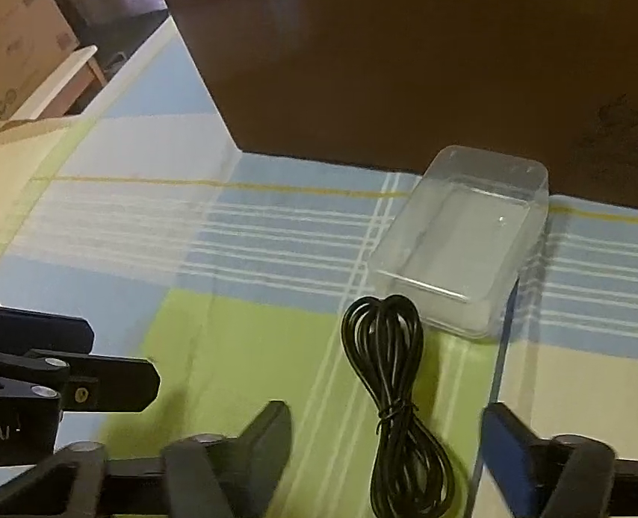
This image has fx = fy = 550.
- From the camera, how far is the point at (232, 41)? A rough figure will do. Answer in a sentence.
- Seen from the camera, the point at (232, 41) lies at a depth of 11 inches.
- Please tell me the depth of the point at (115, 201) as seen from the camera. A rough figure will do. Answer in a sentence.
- The depth of the point at (115, 201) is 14 inches.
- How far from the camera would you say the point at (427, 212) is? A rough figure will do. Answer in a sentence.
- The estimated depth of the point at (427, 212) from the camera is 11 inches.
